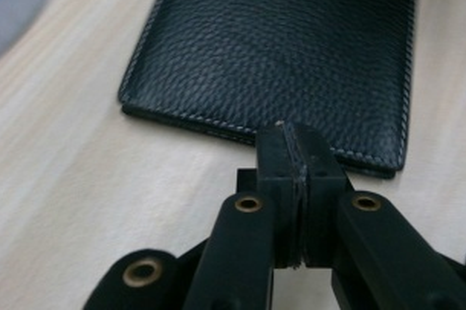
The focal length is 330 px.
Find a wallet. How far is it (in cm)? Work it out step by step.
Position in the image: (277, 40)
Edges: (137, 45), (410, 61)
Size in the image = √((410 − 137)² + (61 − 45)²) = 273 px
Actual size ≈ 10.4 cm
Distance = focal length × actual size / size in the image = 330 × 10.4 / 273 = 12.6 cm
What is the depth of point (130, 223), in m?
0.107
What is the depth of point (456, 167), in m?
0.116
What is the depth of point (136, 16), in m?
0.140
